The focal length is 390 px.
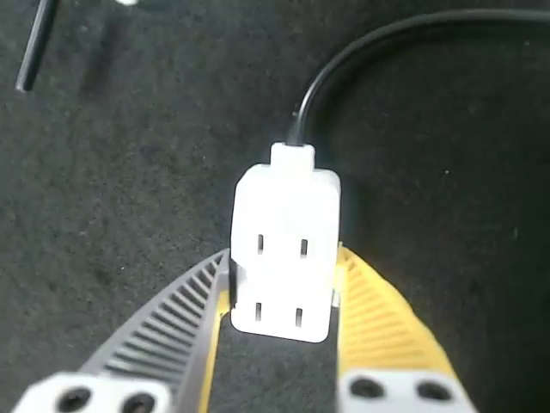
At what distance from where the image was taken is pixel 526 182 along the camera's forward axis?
0.115 meters

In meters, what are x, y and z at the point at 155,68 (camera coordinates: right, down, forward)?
(-0.033, -0.039, 0.116)

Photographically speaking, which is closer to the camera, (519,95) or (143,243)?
(519,95)

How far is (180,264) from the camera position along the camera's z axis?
13.3cm

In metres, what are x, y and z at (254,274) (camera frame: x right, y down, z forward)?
(-0.003, 0.021, 0.112)

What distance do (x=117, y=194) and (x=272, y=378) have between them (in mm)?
85

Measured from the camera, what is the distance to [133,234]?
13.1 cm

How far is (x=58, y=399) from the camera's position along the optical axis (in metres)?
0.068

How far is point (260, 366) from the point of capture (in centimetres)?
14.1

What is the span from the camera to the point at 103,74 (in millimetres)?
117

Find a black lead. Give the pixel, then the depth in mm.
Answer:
(334, 63), 109 mm

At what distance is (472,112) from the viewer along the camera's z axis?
0.112 meters

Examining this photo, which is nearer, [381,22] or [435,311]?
[381,22]

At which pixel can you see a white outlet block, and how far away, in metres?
(287, 233), 0.107 metres

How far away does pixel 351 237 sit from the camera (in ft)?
0.409

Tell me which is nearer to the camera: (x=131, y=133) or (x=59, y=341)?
(x=131, y=133)

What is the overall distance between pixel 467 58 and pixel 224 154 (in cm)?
7.4

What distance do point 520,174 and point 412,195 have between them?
0.101 feet

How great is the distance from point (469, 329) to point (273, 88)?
0.101 meters
